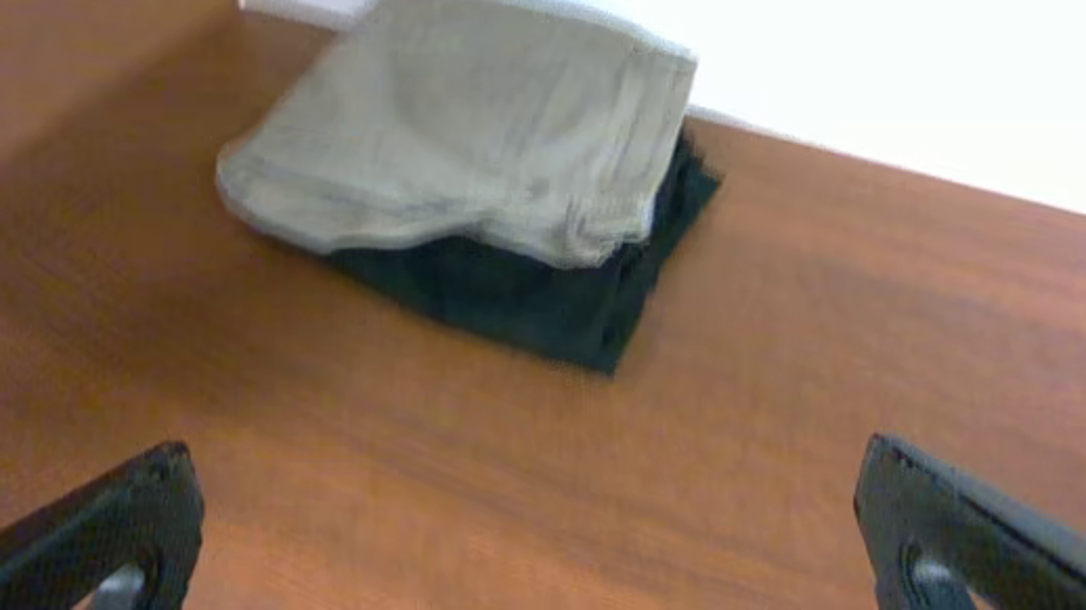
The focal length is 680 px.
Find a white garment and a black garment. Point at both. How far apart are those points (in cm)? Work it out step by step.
White garment: pixel (479, 120), depth ≈ 49.9 cm
Black garment: pixel (562, 313), depth ≈ 42.0 cm
Difference across the image ≈ 14.4 cm
Depth difference = 49.9 − 42.0 = 7.9 cm
Total distance = √(difference across the image² + depth difference²) = √(14.4² + 7.9²) = 16.4 cm
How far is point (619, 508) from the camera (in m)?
0.366
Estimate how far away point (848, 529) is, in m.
0.365
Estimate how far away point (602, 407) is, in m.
0.410
